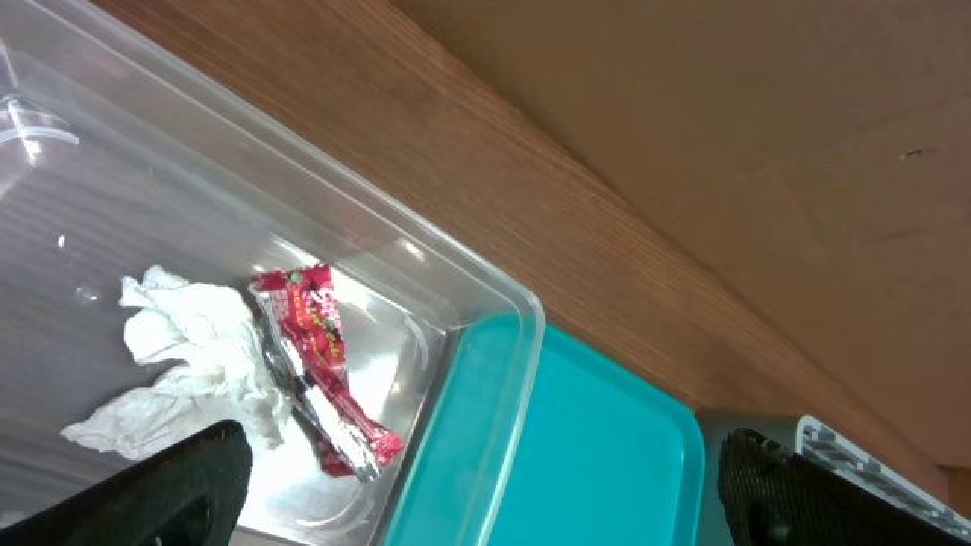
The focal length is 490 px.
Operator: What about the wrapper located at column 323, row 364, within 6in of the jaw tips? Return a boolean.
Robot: false
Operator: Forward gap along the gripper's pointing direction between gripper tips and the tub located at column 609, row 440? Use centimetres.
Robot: 26.1cm
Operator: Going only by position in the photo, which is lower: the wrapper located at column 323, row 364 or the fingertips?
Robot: the fingertips
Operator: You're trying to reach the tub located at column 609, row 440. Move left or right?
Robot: right
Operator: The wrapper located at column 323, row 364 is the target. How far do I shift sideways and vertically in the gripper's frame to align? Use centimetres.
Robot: left: 9.4cm, down: 10.1cm
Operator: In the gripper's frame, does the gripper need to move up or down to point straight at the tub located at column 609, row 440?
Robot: down
